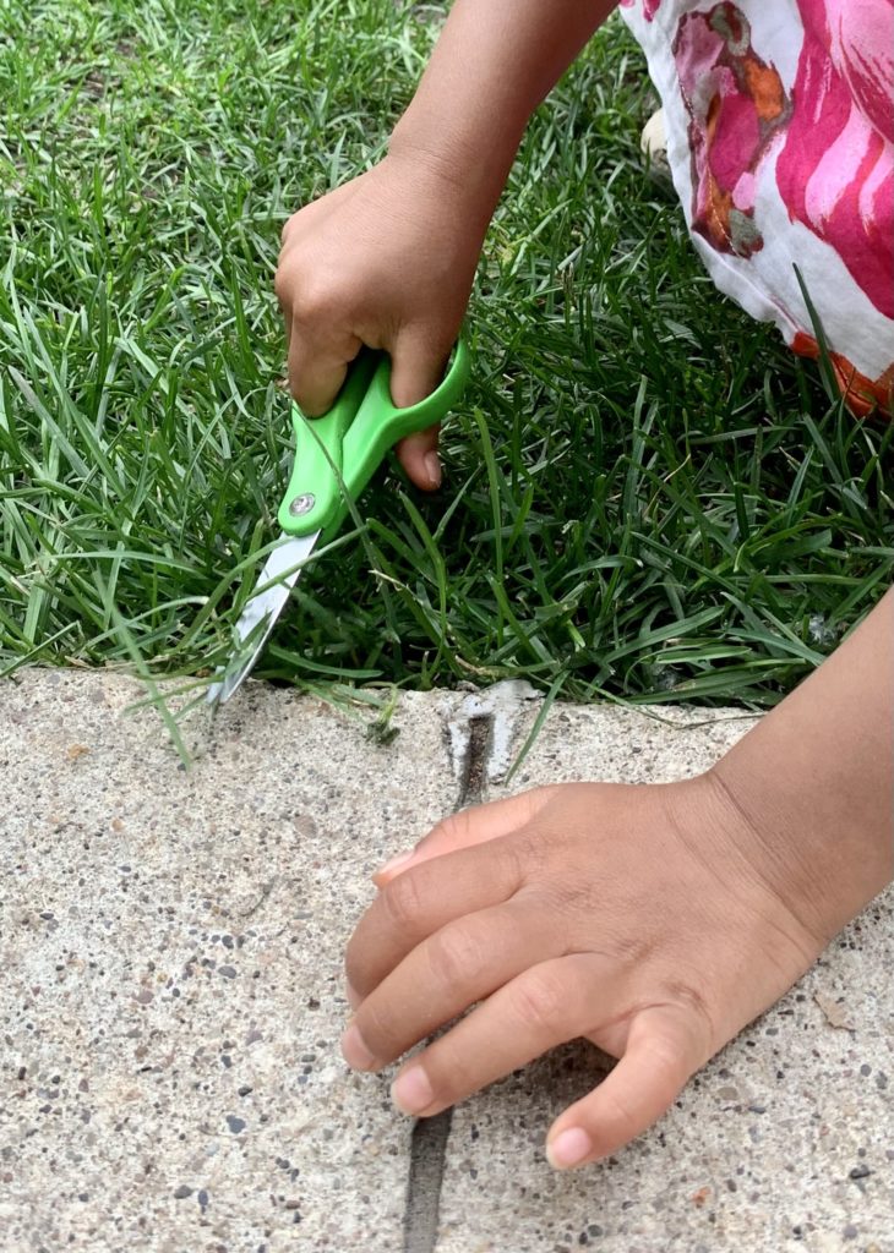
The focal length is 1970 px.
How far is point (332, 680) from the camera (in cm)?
54.8
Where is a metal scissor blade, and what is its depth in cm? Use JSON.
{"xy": [262, 611], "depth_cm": 53.3}
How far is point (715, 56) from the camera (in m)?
0.611
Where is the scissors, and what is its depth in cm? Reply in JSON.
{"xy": [331, 487], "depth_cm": 54.1}
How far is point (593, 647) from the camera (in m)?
0.549
